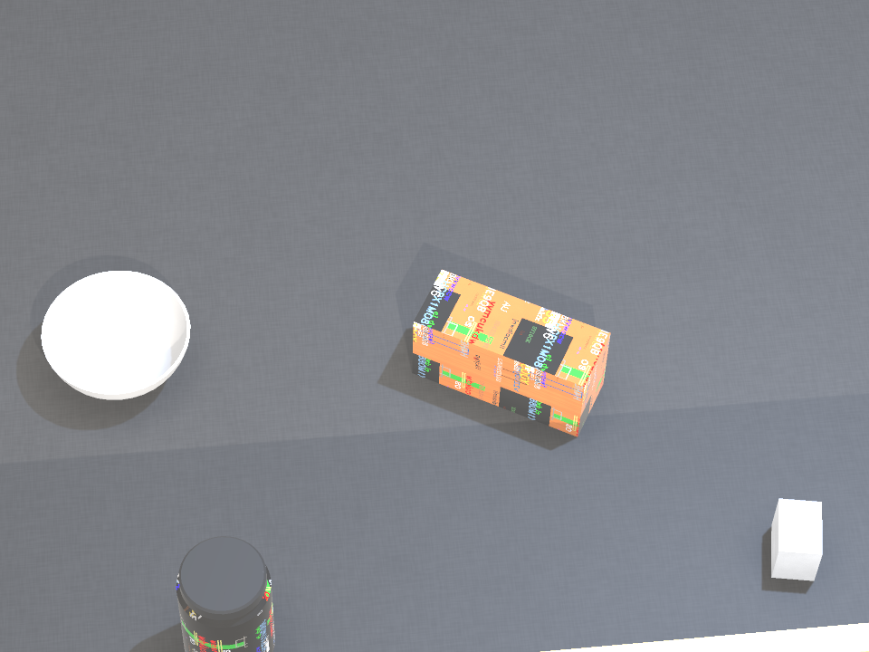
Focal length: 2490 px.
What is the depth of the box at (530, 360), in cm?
230.0
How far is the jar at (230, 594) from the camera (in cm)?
206.2
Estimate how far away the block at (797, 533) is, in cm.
220.6
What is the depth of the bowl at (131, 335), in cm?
227.0
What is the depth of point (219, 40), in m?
2.533
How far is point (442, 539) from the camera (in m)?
2.219
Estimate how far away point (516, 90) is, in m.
2.505
